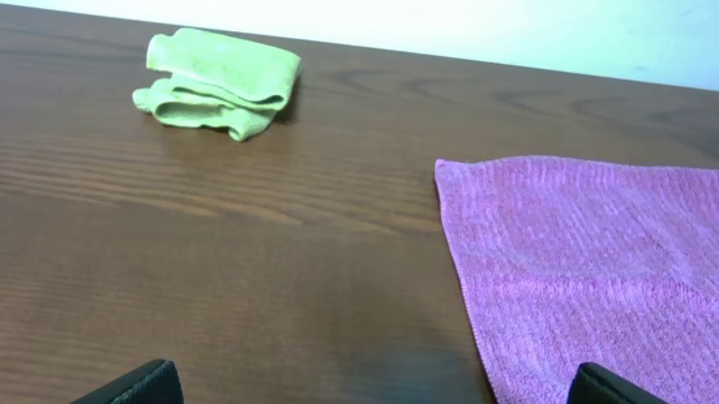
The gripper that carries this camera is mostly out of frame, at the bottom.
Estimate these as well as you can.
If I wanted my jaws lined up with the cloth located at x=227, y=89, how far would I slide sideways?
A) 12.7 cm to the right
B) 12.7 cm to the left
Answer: B
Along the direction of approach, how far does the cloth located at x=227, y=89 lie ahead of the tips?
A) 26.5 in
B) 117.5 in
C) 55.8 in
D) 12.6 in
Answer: D
